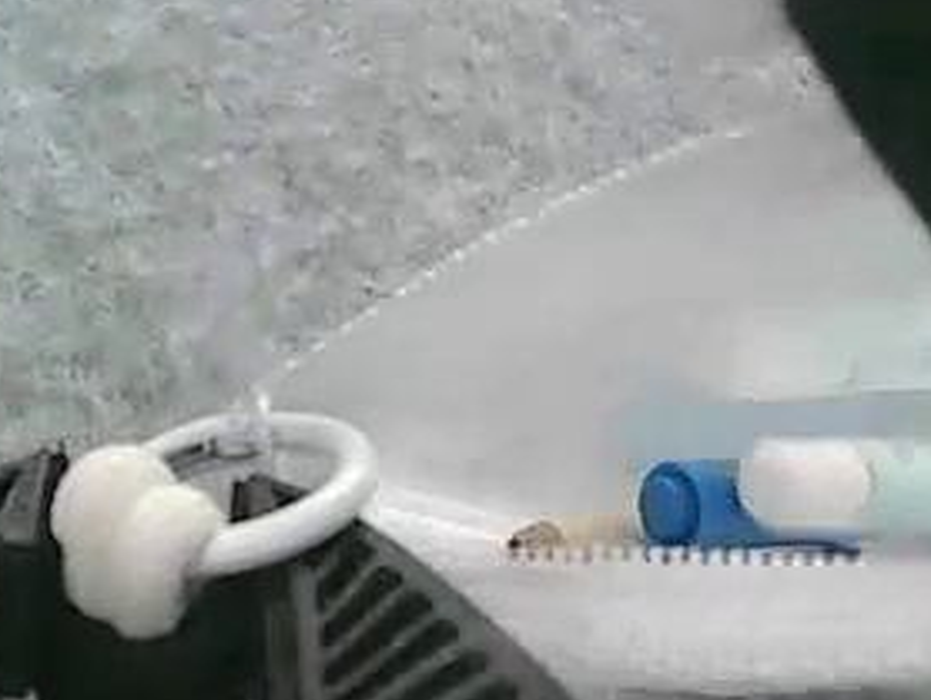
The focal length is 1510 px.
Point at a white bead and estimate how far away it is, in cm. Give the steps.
Position in the image: (135, 540)
Edge pixels: (88, 615), (164, 462)
Span in pixels = sqrt((164 - 88)^2 + (615 - 462)^2) = 171 px
True span: about 1.3 cm
Distance = focal length * true span / span in pixels = 1510 * 1.3 / 171 = 11.5 cm
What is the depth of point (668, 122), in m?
0.40
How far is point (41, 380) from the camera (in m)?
0.30
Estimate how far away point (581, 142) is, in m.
0.39
